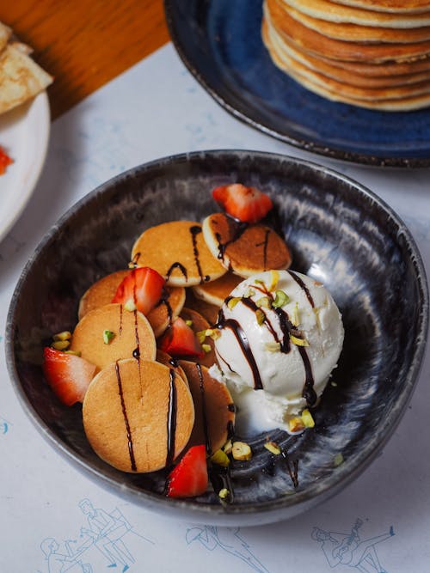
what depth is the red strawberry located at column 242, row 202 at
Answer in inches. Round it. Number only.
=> 19
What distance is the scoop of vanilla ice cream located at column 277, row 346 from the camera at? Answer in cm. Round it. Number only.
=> 42
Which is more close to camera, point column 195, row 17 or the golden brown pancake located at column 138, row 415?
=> golden brown pancake located at column 138, row 415
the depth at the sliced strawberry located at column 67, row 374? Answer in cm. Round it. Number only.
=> 43
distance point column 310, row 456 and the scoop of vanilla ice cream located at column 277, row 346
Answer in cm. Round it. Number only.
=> 5
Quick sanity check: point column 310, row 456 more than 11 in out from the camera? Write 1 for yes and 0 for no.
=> 1
